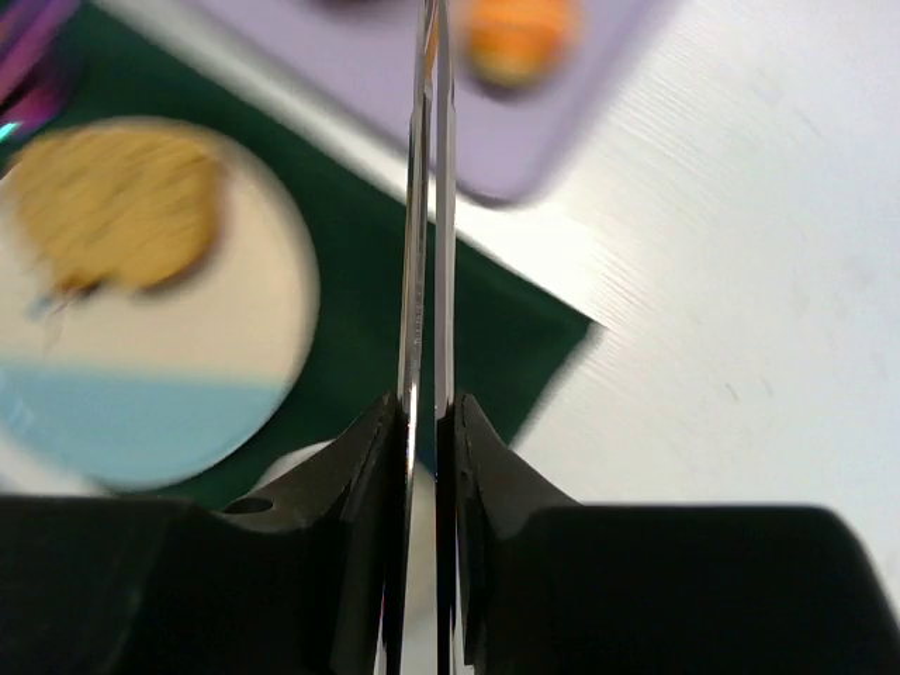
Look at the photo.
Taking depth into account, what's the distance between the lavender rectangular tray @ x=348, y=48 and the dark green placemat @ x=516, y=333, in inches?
8.0
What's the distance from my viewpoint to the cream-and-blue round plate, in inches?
12.6
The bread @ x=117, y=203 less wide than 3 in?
No.
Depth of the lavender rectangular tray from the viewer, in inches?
13.2
